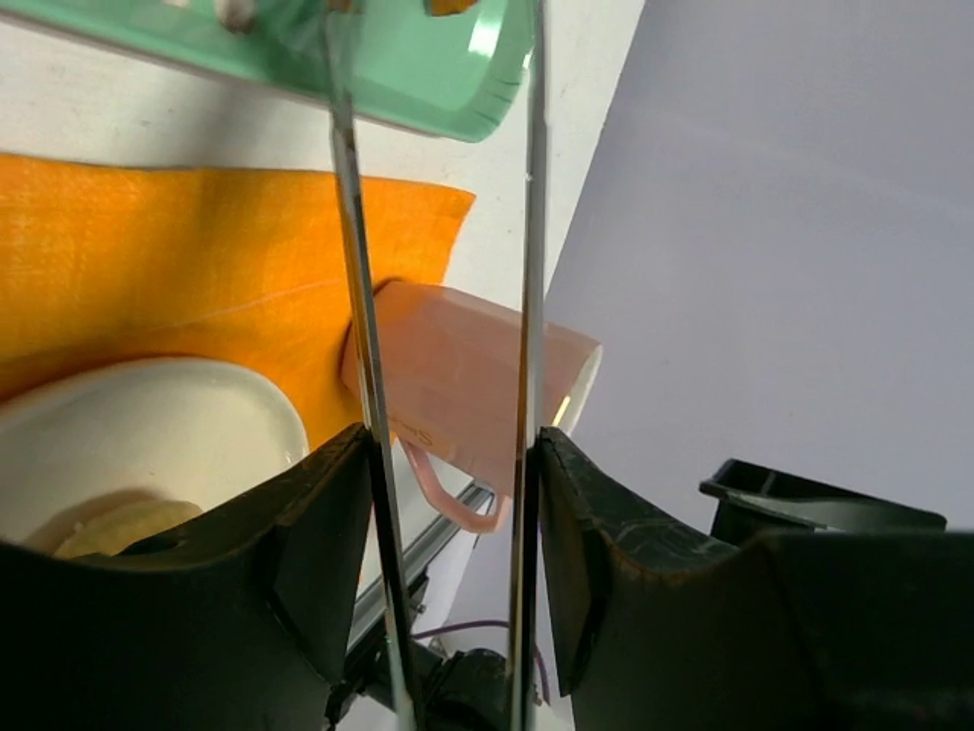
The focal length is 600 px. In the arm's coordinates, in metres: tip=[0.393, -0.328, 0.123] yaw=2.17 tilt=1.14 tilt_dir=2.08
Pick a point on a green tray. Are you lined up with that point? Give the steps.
Green tray: pixel (431, 75)
Where the gripper would land, going straight down: (165, 316)
Offset right in the picture ≈ 0.162 m
Offset up in the picture ≈ -0.010 m (measured in the arm's xy plane; from this camera angle, the point appears above the landing spot)
Picture right, in the arm's axes = (cos(yaw), sin(yaw)) = (cos(2.17), sin(2.17)) = (-0.564, 0.826)
Picture up, in the arm's axes = (-sin(yaw), cos(yaw)) = (-0.826, -0.564)
Move = offset right * picture right + offset up * picture up = 0.162 * (-0.564, 0.826) + (-0.010) * (-0.826, -0.564) = (-0.083, 0.139) m
Goal = tip + move = (0.393, -0.328) + (-0.083, 0.139) = (0.310, -0.189) m
Distance to move = sqrt((-0.083)^2 + 0.139^2) = 0.162 m
Lined up (within 0.02 m)? 0.162 >= 0.02, so no
